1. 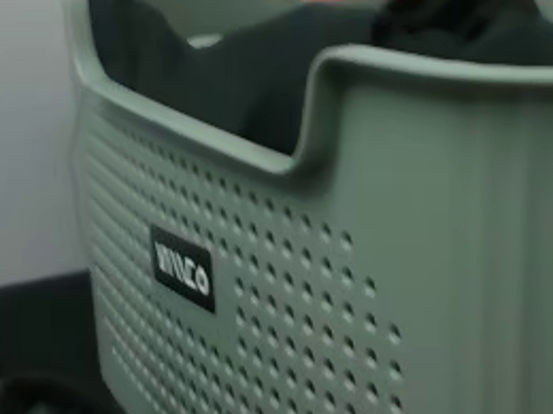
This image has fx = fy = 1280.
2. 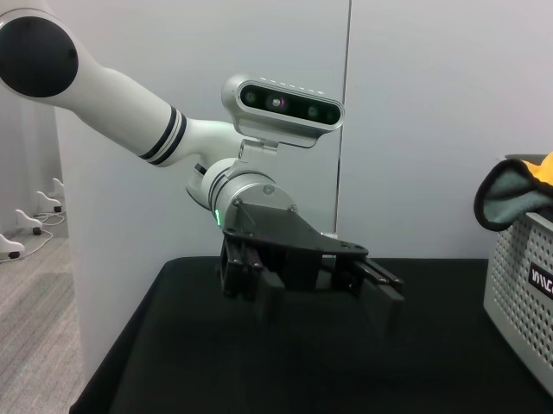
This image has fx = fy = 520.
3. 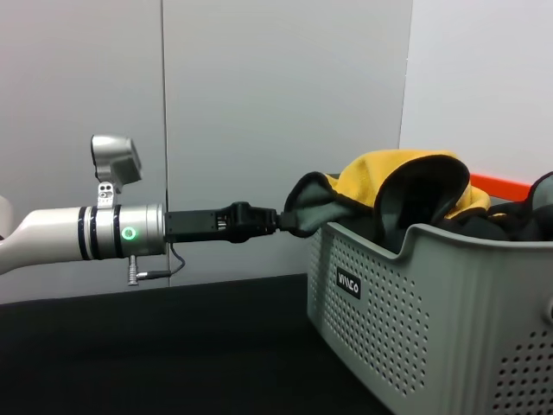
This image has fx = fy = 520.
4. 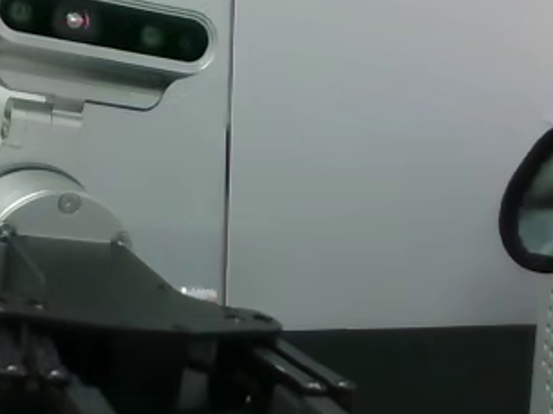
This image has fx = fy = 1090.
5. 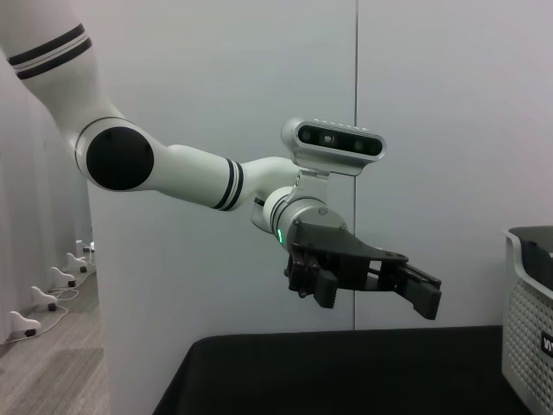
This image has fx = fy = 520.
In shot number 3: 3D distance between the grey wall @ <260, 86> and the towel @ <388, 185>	0.36 m.
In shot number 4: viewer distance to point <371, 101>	0.78 m.
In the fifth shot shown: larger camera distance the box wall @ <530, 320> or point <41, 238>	Point <41, 238>.
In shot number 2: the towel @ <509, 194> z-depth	0.53 m.
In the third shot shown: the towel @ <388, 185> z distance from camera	0.50 m.
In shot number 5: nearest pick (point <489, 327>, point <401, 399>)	Point <401, 399>.
